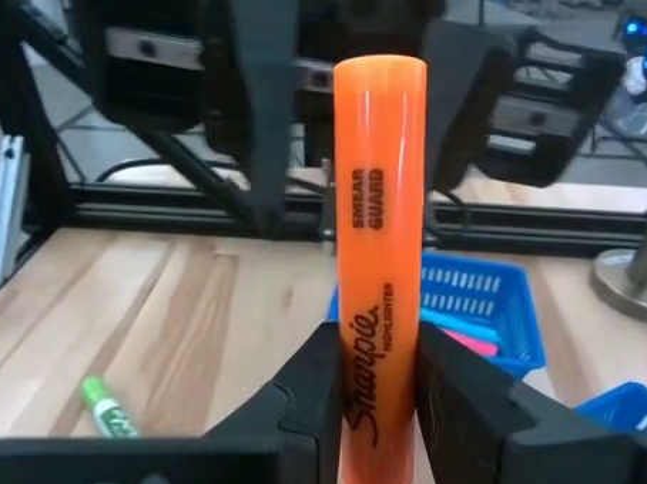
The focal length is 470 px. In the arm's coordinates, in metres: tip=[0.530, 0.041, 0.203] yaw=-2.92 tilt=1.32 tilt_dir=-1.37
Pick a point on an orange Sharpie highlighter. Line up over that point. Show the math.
Orange Sharpie highlighter: at (376, 214)
Spot straight below the gripper: (377, 337)
Offset right in the image ~ -0.005 m
Offset up in the image ~ -0.005 m, ignoring height (the point only appears above the landing spot because of the viewpoint)
Image right, in the arm's axes = (cos(yaw), sin(yaw)) = (cos(-2.92), sin(-2.92)) = (-0.976, -0.220)
Image up, in the arm's axes = (-sin(yaw), cos(yaw)) = (0.220, -0.976)
Move = offset right * image right + offset up * image up = -0.005 * (-0.976, -0.220) + (-0.005) * (0.220, -0.976) = (0.004, 0.006) m
Target = tip + move = (0.530, 0.041) + (0.004, 0.006) = (0.534, 0.047) m
Length of the move = sqrt(0.004**2 + 0.006**2) = 0.007 m
Lined up before moving (within 0.02 m)? 0.007 < 0.02, so yes
